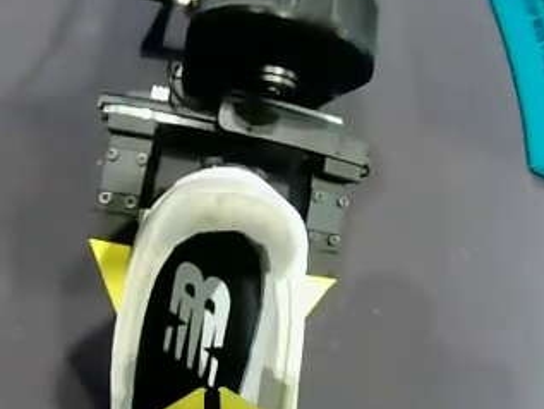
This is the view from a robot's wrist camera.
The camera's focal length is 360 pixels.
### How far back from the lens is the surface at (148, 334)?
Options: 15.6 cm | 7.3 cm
15.6 cm

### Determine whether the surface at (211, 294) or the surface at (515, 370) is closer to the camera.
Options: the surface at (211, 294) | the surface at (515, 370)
the surface at (211, 294)

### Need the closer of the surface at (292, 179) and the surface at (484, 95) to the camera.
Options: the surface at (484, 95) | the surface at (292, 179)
the surface at (292, 179)

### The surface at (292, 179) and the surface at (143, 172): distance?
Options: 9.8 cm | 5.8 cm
9.8 cm

